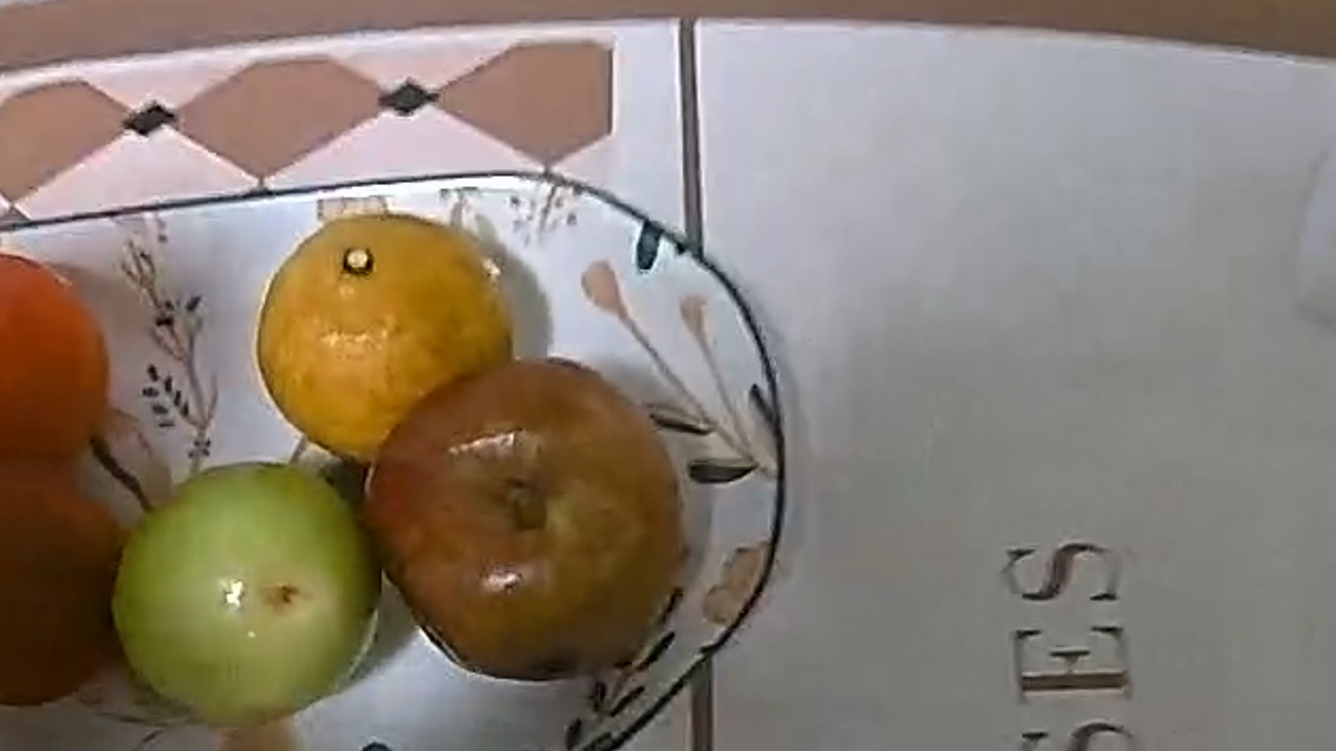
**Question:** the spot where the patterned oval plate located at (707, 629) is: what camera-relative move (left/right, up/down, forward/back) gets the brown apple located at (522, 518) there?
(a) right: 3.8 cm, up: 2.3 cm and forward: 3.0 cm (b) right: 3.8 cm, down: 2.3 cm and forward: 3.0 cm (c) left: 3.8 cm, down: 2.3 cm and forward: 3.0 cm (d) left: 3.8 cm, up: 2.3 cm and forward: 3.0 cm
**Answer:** (b)

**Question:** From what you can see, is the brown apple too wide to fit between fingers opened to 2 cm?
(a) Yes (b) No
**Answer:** (a)

